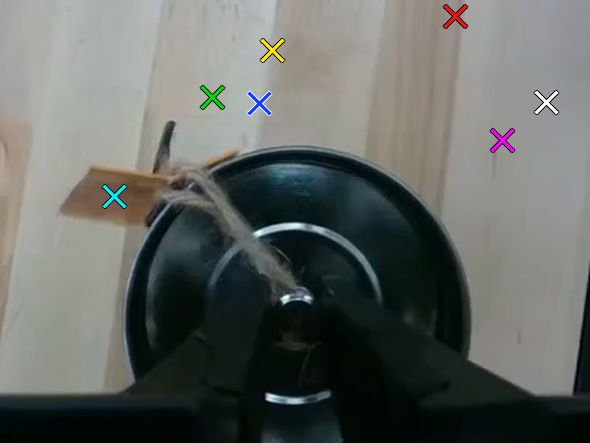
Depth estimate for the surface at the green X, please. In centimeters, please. About 18.7 centimeters.
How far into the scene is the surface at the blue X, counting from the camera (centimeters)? About 18.9 centimeters.
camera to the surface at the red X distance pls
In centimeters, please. About 19.7 centimeters.
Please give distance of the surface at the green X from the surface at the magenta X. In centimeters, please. About 11.9 centimeters.
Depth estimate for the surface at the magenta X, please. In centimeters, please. About 20.1 centimeters.
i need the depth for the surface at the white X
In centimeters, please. About 20.2 centimeters.
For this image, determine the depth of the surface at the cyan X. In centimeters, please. About 18.3 centimeters.
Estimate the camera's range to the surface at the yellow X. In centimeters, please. About 18.9 centimeters.
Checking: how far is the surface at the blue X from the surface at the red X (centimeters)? About 8.7 centimeters.
